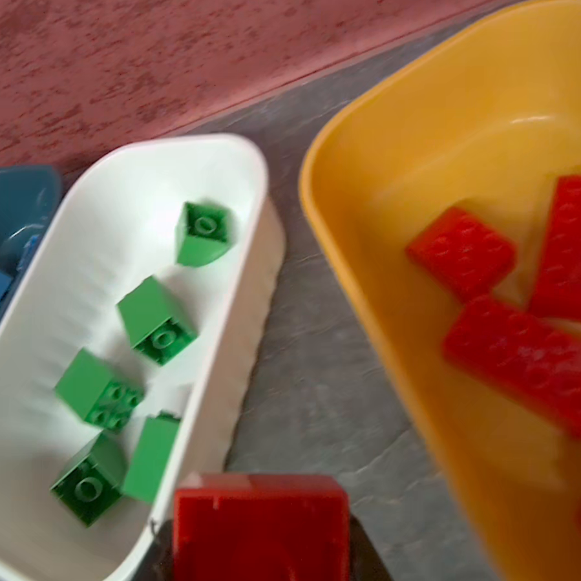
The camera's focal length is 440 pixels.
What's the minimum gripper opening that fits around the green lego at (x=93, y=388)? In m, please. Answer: My estimate is 0.032m.
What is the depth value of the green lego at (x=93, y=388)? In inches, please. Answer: About 10.5in from the camera.
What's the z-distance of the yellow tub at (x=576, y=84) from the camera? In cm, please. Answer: Around 22.6cm.
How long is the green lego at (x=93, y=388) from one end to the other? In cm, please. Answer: Approximately 4.9cm.
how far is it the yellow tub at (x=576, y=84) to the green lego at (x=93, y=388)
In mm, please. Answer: It's about 309mm.
